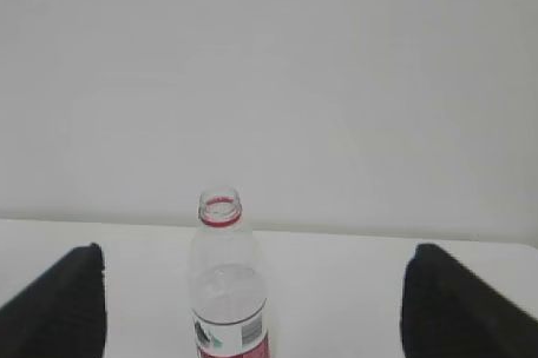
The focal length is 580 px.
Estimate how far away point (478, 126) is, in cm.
61.3
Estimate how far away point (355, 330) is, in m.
0.57
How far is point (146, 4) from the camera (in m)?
0.58
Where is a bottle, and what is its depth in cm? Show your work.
Pixel: (224, 274)
Edges: (191, 303), (266, 295)
Size in pixels = √((266 - 191)² + (303 - 295)²) = 75 px
Physical size ≈ 5.8 cm
Depth = focal length × physical size / size in pixels = 580 × 5.8 / 75 = 44.9 cm
